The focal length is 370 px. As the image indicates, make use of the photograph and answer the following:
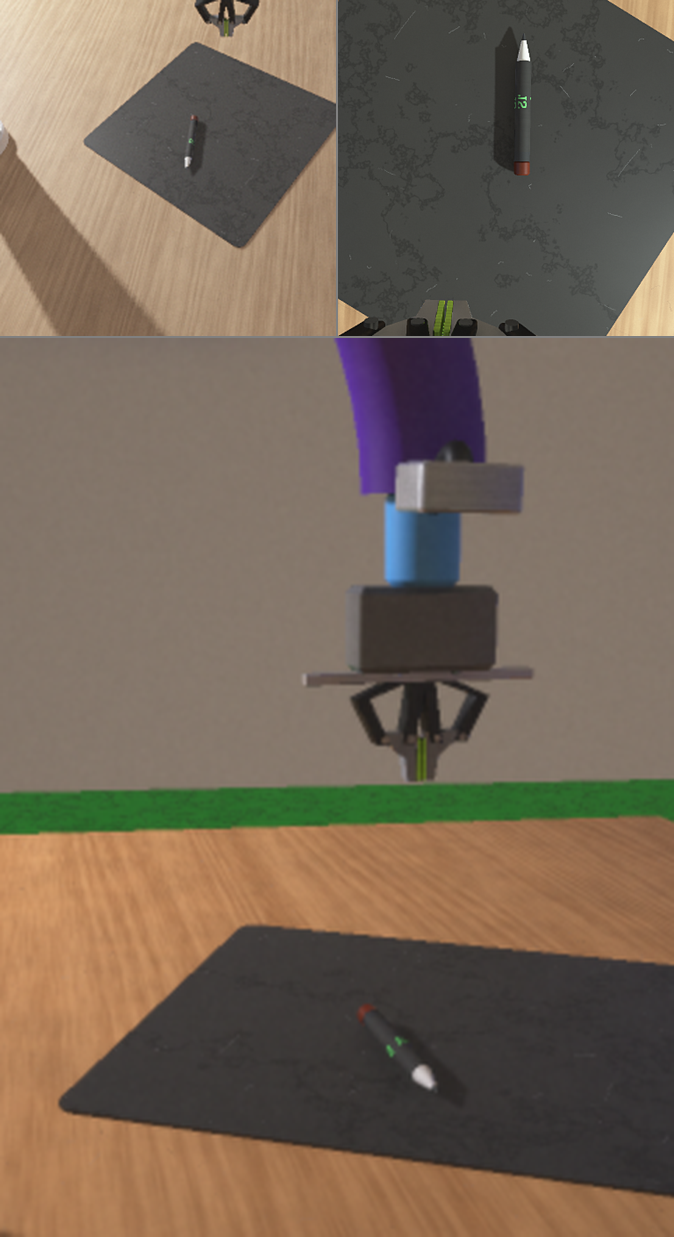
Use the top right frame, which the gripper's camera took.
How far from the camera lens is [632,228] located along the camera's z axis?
276 mm

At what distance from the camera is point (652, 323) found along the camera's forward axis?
0.932 feet

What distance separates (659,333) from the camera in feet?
0.935

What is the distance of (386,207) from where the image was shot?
262mm

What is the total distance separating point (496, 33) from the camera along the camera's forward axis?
25.9 centimetres
